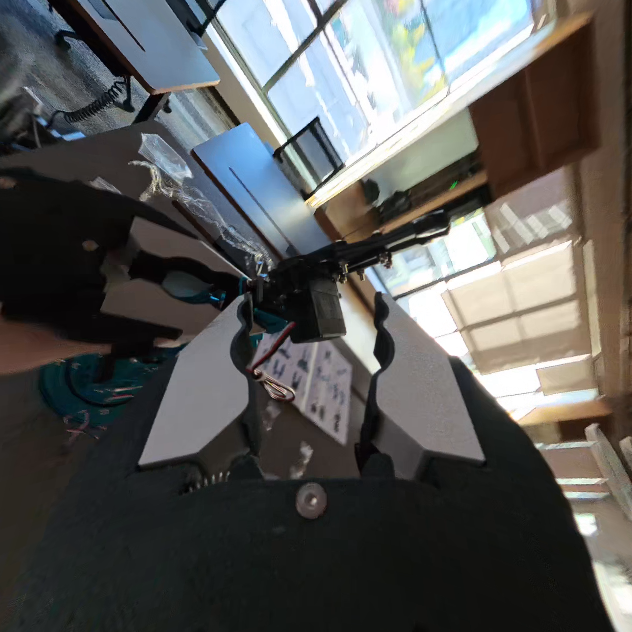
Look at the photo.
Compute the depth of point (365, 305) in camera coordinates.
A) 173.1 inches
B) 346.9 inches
A
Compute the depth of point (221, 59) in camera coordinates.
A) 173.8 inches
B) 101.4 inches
B
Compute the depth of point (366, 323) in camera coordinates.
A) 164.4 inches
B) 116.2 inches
A
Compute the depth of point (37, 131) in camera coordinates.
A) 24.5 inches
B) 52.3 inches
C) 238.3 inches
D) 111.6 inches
B
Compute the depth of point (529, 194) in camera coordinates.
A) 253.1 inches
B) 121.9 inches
B
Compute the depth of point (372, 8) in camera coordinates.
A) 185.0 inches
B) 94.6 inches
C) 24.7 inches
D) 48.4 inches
B
